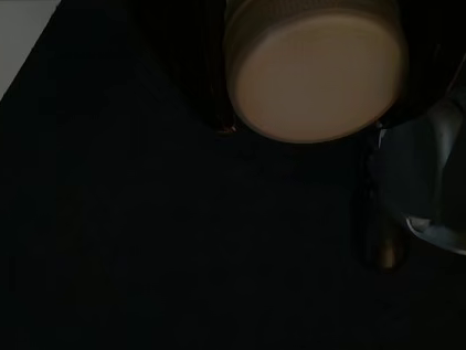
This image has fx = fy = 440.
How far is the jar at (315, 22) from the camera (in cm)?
7.7
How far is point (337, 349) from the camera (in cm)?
55.4
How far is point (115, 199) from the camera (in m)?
0.608
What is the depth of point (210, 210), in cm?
59.7
